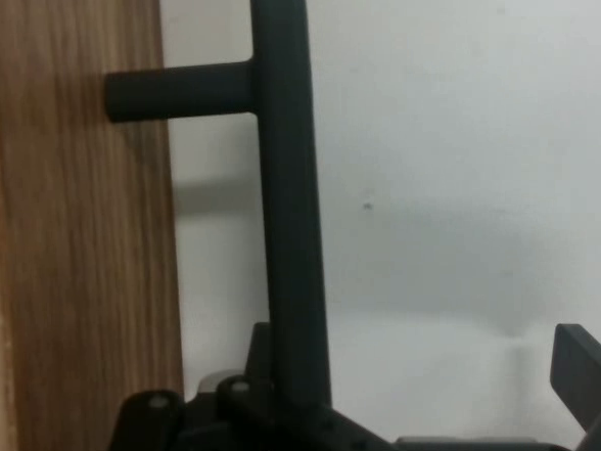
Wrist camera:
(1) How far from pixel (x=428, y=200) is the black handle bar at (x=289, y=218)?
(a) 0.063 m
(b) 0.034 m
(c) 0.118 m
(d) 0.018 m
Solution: (c)
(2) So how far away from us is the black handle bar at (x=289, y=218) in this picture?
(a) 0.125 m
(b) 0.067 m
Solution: (a)
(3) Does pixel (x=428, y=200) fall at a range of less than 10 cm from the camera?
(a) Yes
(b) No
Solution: (b)
